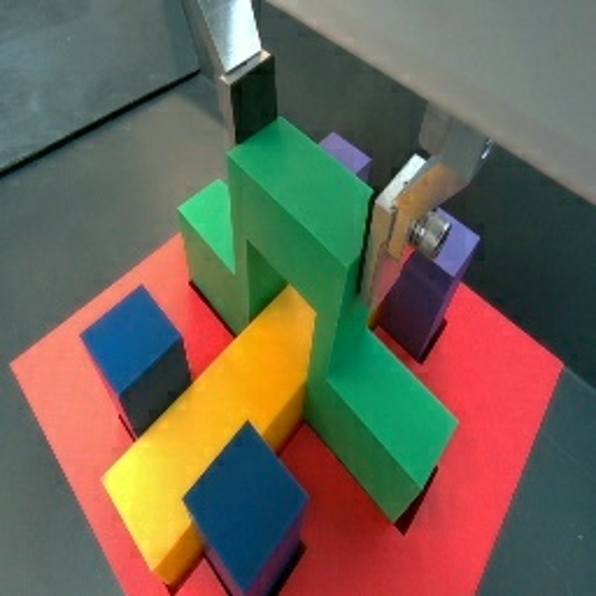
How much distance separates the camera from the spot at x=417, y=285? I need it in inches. 7.5 in, roughly.
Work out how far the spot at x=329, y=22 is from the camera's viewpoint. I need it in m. Maybe 0.073 m.
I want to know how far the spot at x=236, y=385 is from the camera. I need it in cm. Maybe 17.0 cm.
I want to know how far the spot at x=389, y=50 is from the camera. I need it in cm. That's 6.6 cm.
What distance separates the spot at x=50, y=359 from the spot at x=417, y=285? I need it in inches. I'd say 8.1 in.
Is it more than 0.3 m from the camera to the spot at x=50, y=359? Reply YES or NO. NO.
